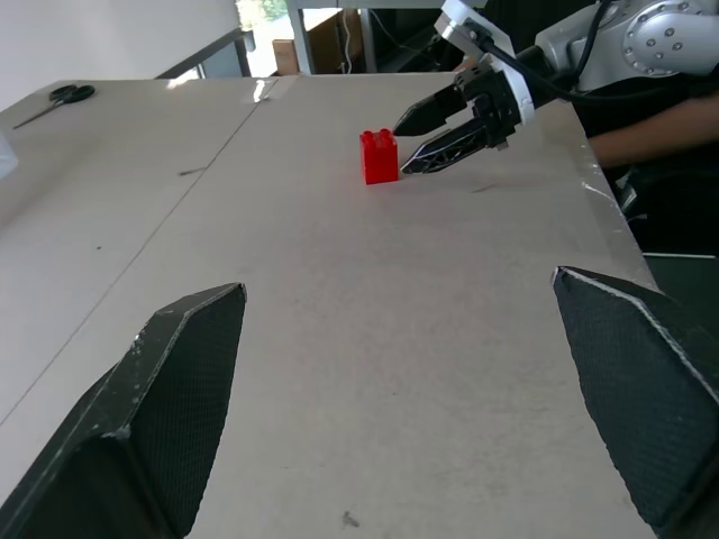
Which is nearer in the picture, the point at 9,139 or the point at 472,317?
the point at 472,317

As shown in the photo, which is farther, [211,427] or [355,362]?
[355,362]

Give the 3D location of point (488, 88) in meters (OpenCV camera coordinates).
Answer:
(0.097, -0.138, 0.332)

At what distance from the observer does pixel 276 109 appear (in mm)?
569

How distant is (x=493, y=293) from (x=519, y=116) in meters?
0.144

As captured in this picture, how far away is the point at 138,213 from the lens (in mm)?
416

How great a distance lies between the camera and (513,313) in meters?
0.282

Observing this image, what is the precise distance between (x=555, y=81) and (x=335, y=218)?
202 millimetres

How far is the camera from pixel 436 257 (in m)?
0.330

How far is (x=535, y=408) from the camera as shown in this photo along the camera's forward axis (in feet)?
0.764

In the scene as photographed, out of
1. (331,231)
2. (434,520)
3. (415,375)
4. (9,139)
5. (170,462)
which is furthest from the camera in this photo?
(9,139)

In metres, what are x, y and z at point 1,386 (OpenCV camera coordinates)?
(-0.228, 0.074, 0.279)

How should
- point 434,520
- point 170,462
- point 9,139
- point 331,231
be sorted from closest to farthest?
point 170,462, point 434,520, point 331,231, point 9,139

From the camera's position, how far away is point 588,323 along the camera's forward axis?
3.47 inches

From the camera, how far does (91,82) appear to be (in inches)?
28.81

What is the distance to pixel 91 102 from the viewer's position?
0.673m

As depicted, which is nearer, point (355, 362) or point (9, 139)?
point (355, 362)

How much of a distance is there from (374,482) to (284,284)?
15.6cm

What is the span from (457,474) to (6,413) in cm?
26.5

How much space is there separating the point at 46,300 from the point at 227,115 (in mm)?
334

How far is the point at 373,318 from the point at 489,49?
0.703 feet

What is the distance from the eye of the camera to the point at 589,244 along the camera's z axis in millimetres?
324

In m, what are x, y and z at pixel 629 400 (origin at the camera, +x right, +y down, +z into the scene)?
(0.045, 0.022, 0.073)
